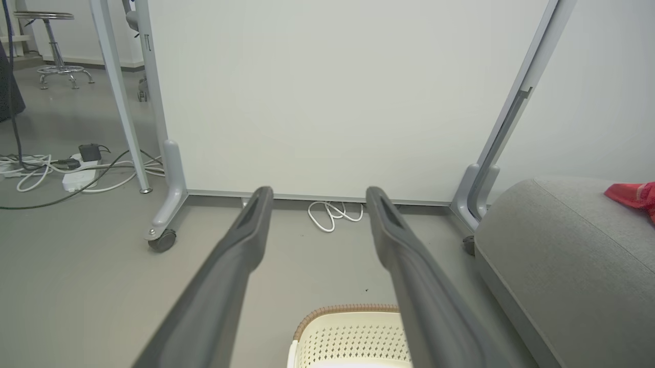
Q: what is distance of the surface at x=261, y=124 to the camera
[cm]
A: roughly 69.3 centimetres
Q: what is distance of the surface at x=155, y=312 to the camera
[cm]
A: roughly 52.2 centimetres
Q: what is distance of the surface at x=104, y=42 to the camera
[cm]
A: roughly 65.6 centimetres
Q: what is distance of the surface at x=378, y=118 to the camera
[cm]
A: roughly 71.4 centimetres
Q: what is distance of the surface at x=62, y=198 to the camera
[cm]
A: roughly 78.1 centimetres
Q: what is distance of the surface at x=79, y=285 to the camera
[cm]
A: roughly 54.5 centimetres
